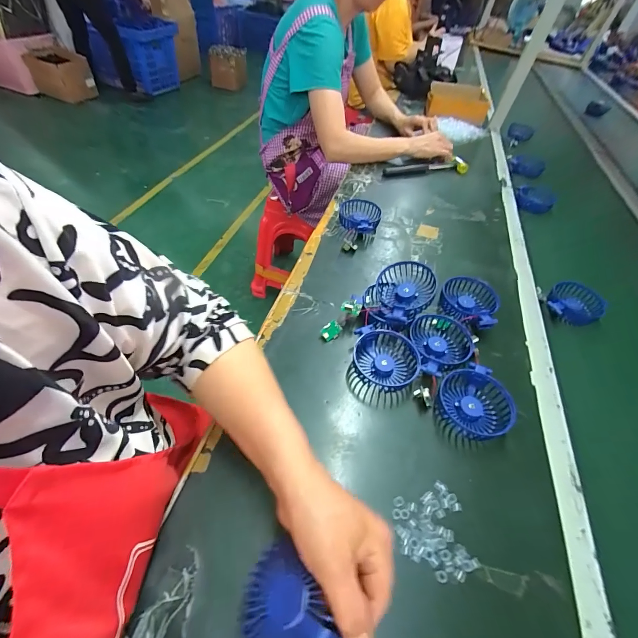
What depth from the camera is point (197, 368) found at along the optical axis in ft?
1.032

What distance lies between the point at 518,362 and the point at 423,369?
6.35 inches

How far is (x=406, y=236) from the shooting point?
668mm

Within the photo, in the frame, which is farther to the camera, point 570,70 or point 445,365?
point 570,70

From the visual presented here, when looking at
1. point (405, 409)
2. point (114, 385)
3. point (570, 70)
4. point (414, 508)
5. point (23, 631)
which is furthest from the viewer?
point (570, 70)

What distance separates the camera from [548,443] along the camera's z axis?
0.404 m

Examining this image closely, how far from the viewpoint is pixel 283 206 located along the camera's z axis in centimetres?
115.1

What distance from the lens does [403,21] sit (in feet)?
4.893

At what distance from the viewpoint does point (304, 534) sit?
0.791ft

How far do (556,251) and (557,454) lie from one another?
524mm

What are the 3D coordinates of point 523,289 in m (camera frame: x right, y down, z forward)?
(0.366, -0.053, 0.580)

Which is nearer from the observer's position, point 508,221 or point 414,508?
point 414,508

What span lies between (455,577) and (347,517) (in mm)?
158

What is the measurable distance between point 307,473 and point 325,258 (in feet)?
1.410

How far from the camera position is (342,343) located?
48.7 cm

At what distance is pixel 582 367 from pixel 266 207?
1047mm

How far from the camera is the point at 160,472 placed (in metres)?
0.297

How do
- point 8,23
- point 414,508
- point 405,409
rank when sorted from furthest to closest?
1. point 8,23
2. point 405,409
3. point 414,508

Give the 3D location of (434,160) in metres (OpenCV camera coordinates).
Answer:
(0.311, -0.426, 0.868)

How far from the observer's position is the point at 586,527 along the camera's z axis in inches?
13.74

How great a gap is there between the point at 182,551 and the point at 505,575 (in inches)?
12.24

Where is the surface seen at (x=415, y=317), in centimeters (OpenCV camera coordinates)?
(14.3, -0.2, 48.2)

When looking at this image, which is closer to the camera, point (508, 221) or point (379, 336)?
point (379, 336)
